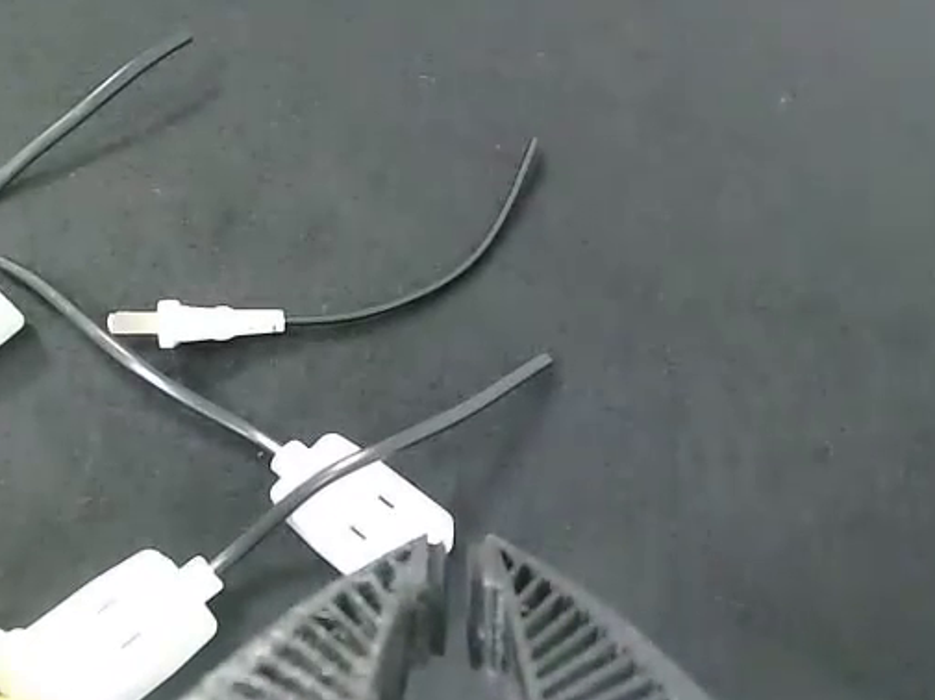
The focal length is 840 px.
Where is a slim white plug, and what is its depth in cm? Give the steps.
Pixel: (200, 323)
Edge pixels: (108, 325), (286, 325)
Size in the image = 286 - 108 = 178 px
True size: about 5.4 cm
Depth = focal length * true size / size in the image = 840 * 5.4 / 178 = 25.5 cm
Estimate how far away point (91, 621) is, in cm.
21.2
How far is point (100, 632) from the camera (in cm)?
21.1
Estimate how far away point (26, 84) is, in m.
0.314
